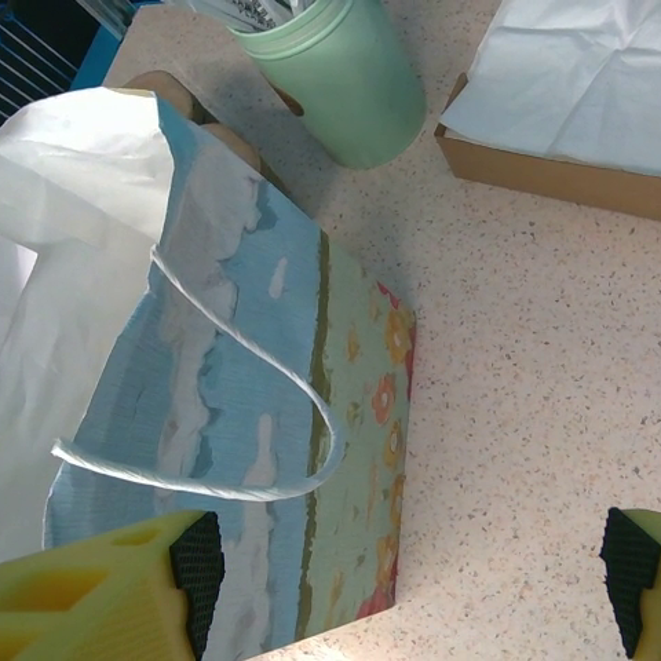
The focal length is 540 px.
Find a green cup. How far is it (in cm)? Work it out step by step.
Position in the image: (338, 65)
Opposite edges: (292, 110), (393, 33)
Size in pixels = sqrt((393 - 292)**2 + (110 - 33)**2) = 127 px
Physical size ~ 9.7 cm
Distance = focal length * physical size / size in pixels = 540 * 9.7 / 127 = 41.2 cm
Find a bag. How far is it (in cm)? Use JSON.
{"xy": [245, 398], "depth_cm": 23.2}
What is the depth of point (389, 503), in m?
0.361
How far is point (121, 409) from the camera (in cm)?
16.6
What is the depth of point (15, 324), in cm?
26.1
